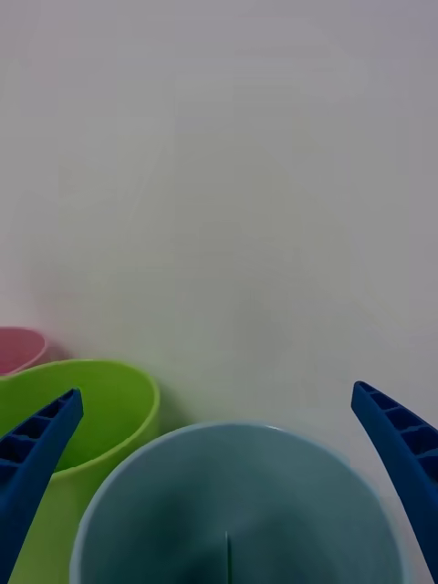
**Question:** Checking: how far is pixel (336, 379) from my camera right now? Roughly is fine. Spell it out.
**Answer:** Twenty-six centimetres.

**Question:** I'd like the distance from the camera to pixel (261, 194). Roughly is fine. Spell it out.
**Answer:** Twenty-six centimetres.

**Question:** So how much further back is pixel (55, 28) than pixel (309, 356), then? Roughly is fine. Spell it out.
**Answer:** Six centimetres.

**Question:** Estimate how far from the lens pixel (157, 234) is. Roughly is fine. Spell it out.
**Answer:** Thirty-two centimetres.

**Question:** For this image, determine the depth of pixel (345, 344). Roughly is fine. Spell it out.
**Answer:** Twenty-five centimetres.

